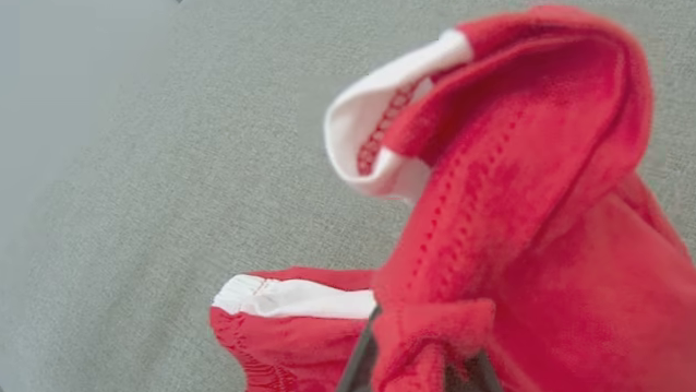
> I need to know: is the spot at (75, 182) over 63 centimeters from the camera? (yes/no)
No
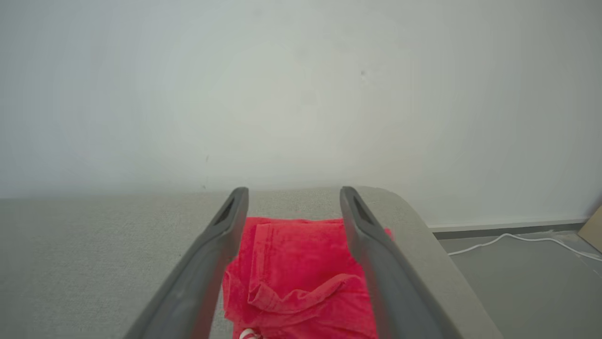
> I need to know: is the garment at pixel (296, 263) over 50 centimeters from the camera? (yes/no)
No
